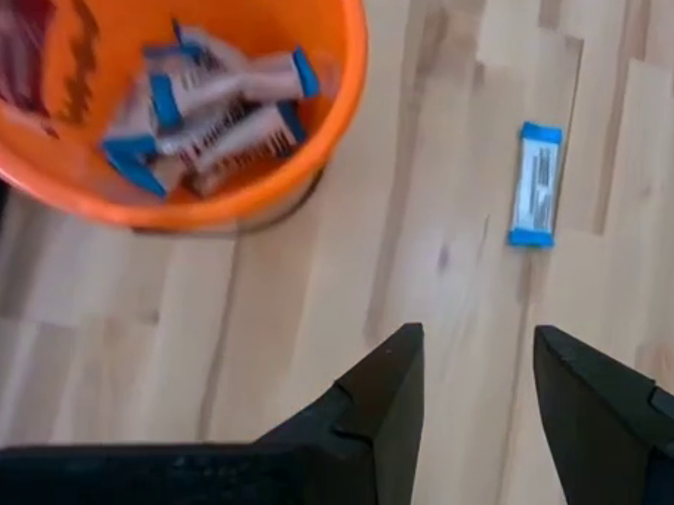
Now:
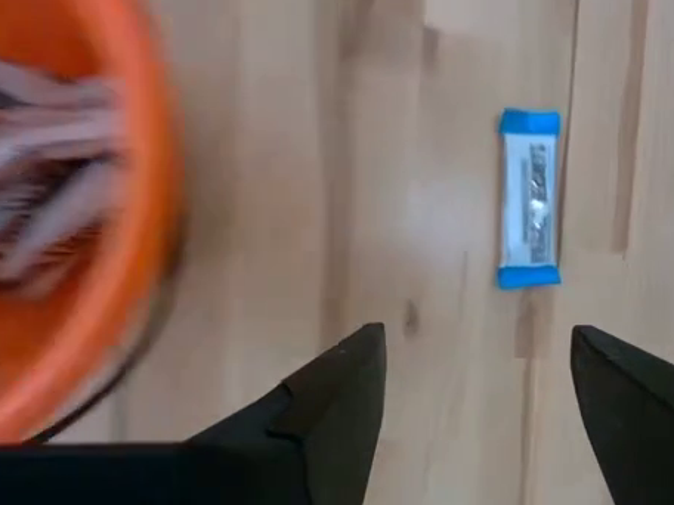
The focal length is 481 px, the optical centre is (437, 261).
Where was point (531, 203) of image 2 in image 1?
[537, 185]
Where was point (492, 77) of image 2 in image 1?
[518, 99]
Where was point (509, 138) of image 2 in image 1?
[526, 141]
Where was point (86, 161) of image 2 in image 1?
[260, 105]
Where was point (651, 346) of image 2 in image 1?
[617, 309]
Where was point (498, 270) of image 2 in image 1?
[510, 231]
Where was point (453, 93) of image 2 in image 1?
[490, 106]
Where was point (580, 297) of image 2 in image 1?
[567, 263]
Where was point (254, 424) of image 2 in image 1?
on the gripper
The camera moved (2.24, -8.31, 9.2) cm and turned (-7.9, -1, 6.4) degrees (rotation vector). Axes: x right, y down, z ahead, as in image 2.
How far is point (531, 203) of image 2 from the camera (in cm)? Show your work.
In image 1: (537, 185)
Lens distortion: small
With the camera's turn undone = (537, 185) rotated by (7.9, 1, -6.4) degrees = (536, 103)
Parallax in y = 103 - 203 = -100 px
Pixels from centre = 103 - 261 = -158 px
Depth = (focal length * move down - pixels from centre * move ahead) / parallax = (481 * (-8.31) - (-158) * 9.2) / (-100) = (-3997.11 - (-1453.6)) / (-100) = -2543.51 / (-100) = 25.4 cm
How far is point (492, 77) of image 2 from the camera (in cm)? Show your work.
In image 1: (518, 99)
Lens distortion: small
With the camera's turn undone = (518, 99) rotated by (7.9, 1, -6.4) degrees = (508, 11)
Parallax in y = 11 - 77 = -66 px
Pixels from centre = 11 - 261 = -250 px
Depth = (focal length * move down - pixels from centre * move ahead) / parallax = (481 * (-8.31) - (-250) * 9.2) / (-66) = (-3997.11 - (-2300)) / (-66) = -1697.11 / (-66) = 25.7 cm
